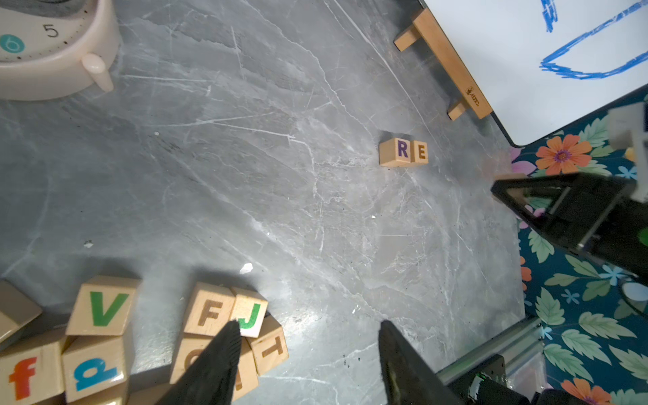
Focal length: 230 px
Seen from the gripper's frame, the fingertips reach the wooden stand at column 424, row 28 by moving 15.7 cm right, 15.1 cm up and 32.7 cm forward.
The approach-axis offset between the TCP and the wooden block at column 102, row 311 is 3.9 cm.
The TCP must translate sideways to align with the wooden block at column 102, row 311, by 13.6 cm left.
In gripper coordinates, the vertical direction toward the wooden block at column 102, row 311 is down.
